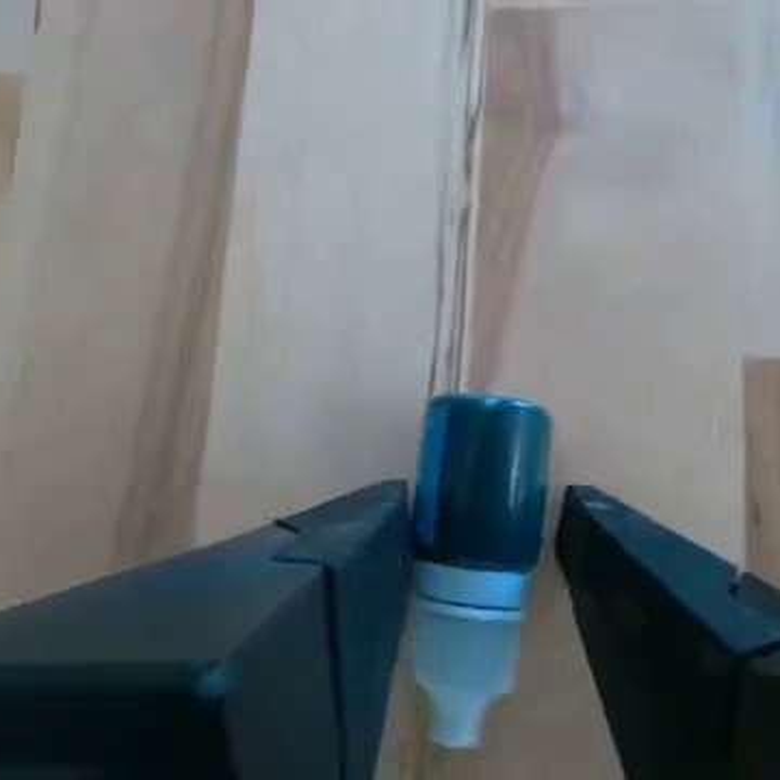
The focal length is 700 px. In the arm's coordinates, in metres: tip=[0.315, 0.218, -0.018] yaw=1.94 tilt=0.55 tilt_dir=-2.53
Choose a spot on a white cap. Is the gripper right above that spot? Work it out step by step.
White cap: pixel (466, 646)
Going straight down, the gripper lands at: (498, 508)
Offset right in the picture ≈ -0.003 m
Offset up in the picture ≈ -0.015 m
Picture right, in the arm's axes = (cos(yaw), sin(yaw)) = (cos(1.94), sin(1.94)) = (-0.361, 0.933)
Picture up, in the arm's axes = (-sin(yaw), cos(yaw)) = (-0.933, -0.361)
Move = offset right · picture right + offset up · picture up = -0.003 · (-0.361, 0.933) + (-0.015) · (-0.933, -0.361) = (0.015, 0.003) m
Target = tip + move = (0.315, 0.218) + (0.015, 0.003) = (0.330, 0.221) m
Length of the move = √(0.015² + 0.003²) = 0.015 m
Lined up (within 0.02 m)? 0.015 < 0.02, so yes
